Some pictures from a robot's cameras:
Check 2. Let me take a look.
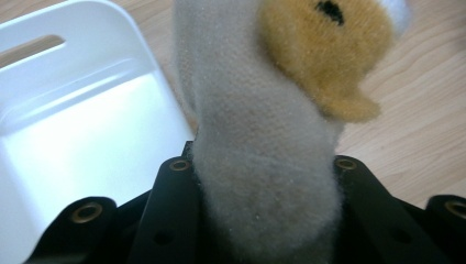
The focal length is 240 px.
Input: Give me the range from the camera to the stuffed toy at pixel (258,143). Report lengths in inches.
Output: Around 2.6 inches
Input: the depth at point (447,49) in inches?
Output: Around 11.4 inches
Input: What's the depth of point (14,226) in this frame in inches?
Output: Around 8.9 inches
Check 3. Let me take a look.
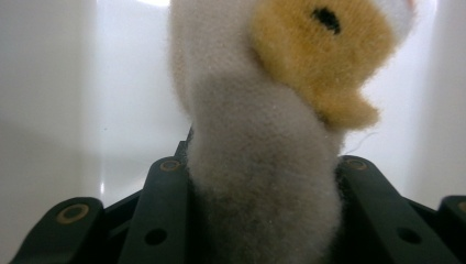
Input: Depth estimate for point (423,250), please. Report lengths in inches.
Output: Around 1.9 inches
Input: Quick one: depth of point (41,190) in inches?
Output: Around 4.1 inches
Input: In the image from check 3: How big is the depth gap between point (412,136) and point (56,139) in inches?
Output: Around 1.3 inches
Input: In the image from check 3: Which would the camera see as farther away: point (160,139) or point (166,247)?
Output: Point (160,139)
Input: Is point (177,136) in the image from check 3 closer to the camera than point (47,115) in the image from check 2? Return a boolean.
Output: True
